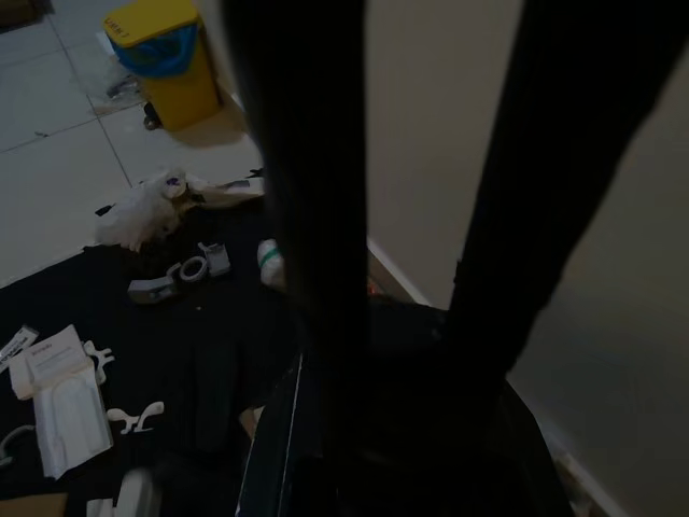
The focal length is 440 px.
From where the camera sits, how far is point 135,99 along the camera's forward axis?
4.061 ft

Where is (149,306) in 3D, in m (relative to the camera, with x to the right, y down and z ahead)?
(-0.366, 0.100, 0.811)

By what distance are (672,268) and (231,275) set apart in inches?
27.21

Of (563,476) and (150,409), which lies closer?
(563,476)

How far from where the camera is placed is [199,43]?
1.055 m

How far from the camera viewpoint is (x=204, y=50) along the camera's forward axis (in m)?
1.072

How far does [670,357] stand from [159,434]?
654 mm

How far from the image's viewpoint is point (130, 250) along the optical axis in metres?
0.856

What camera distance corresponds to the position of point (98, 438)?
663mm

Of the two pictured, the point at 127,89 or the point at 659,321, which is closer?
the point at 659,321

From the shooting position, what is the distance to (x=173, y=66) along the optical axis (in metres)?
1.028

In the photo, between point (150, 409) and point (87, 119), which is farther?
point (87, 119)

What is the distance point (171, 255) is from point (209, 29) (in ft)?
1.777

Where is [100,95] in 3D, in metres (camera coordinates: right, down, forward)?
(-0.709, -0.449, 1.262)

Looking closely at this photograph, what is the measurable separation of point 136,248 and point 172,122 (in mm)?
442

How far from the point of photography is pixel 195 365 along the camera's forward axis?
72.4 centimetres

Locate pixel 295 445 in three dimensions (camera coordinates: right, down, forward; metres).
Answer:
(-0.008, 0.030, 0.069)

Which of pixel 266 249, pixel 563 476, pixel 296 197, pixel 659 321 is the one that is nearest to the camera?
pixel 296 197

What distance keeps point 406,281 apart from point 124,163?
78.4 centimetres

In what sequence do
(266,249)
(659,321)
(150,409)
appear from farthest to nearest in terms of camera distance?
(266,249)
(150,409)
(659,321)

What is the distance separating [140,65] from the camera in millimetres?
1015

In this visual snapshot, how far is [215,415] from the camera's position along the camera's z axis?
66.2 cm
